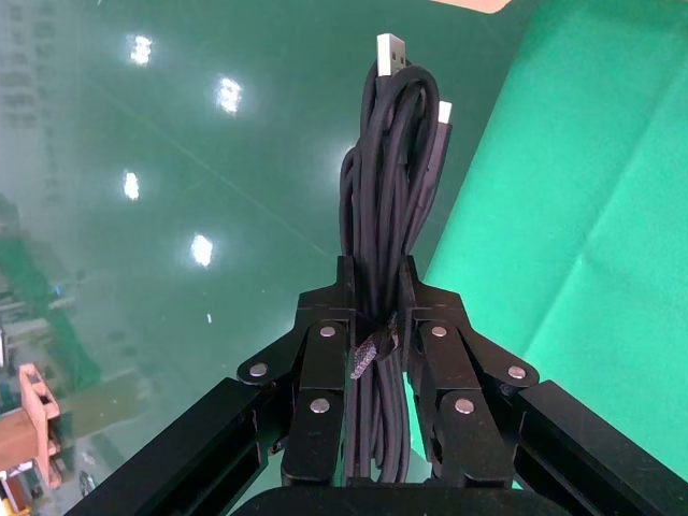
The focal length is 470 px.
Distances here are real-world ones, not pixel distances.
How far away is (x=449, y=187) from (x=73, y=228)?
0.921 meters

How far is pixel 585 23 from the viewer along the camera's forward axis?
1.086ft

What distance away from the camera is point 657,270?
0.336 m

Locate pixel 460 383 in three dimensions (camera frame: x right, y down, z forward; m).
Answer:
(0.025, 0.027, 0.100)

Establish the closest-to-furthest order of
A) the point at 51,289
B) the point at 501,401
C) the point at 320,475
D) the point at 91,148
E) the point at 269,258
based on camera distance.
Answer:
the point at 320,475, the point at 501,401, the point at 269,258, the point at 91,148, the point at 51,289

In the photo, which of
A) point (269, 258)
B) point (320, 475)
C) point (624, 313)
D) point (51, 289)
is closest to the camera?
point (320, 475)

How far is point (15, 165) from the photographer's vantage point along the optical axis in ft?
3.895

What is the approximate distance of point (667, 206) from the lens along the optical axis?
1.064 ft

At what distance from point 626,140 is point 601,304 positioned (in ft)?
0.415

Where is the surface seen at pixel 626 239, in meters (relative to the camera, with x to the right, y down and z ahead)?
(0.211, -0.014, 0.345)

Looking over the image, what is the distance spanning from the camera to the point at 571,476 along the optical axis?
0.293 ft

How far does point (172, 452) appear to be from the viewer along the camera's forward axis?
0.085 meters

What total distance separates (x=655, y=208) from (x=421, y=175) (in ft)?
0.872

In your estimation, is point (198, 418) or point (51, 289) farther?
point (51, 289)

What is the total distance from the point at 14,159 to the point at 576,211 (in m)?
1.325

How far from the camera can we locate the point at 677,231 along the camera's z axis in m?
0.324

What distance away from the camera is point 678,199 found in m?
0.319

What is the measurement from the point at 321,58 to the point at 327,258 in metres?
0.217

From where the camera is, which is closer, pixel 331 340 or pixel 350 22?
pixel 331 340

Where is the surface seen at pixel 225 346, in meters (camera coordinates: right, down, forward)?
(-0.187, 0.140, 0.739)

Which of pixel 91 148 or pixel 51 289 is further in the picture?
pixel 51 289

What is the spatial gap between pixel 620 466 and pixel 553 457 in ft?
0.047

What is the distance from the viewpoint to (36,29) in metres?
0.925
